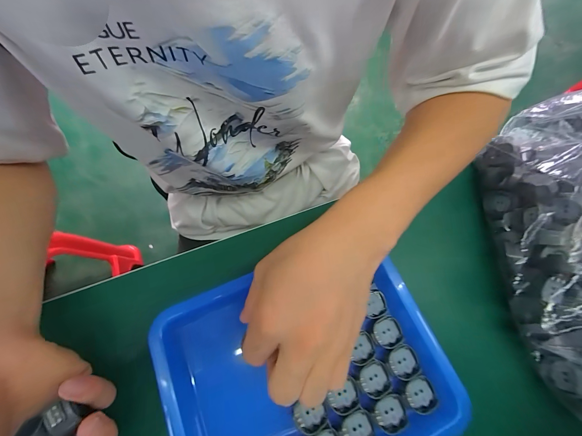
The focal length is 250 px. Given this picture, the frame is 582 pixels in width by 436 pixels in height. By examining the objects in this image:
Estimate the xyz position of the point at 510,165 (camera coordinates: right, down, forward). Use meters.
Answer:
(0.230, -0.055, 0.260)

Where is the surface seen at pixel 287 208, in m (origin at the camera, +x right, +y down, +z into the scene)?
(-0.005, -0.014, 0.391)

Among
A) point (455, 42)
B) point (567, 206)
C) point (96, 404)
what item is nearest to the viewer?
point (96, 404)

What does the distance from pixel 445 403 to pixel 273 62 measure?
0.30 m

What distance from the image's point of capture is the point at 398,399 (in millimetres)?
207

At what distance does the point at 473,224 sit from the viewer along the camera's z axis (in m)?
0.29

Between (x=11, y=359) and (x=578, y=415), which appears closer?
(x=11, y=359)

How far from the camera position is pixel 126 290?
24.3 cm

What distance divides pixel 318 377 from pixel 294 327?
0.04 meters

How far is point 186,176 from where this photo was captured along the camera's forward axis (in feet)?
0.99

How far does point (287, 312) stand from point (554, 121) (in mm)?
403

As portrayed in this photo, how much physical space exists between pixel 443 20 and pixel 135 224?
106.6 cm

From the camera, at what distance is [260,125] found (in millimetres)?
255

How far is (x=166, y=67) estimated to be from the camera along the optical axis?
18.6cm

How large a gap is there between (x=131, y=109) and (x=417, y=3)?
22.8 cm

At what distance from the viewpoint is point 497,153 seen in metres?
0.28

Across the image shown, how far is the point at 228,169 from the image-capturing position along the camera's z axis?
280 millimetres

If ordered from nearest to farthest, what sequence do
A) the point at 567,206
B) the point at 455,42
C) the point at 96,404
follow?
1. the point at 96,404
2. the point at 455,42
3. the point at 567,206

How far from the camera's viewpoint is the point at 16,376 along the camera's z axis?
0.530 ft

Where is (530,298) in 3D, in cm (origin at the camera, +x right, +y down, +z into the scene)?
(21.0, 7.0, 21.7)

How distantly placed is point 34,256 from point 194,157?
0.539 feet

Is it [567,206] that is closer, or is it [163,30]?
[163,30]

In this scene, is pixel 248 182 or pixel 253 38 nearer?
pixel 253 38
